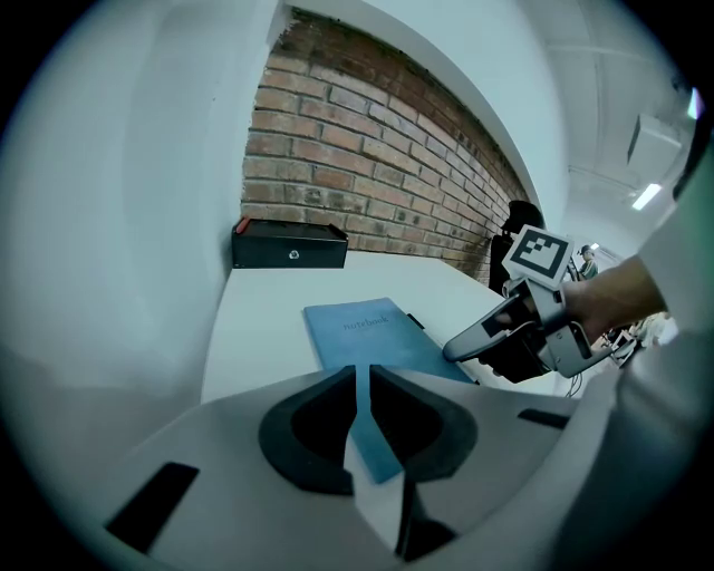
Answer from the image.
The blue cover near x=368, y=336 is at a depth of 20.9 cm.
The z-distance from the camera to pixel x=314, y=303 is 26.0 cm.
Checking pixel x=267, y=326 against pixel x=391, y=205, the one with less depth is pixel x=267, y=326.
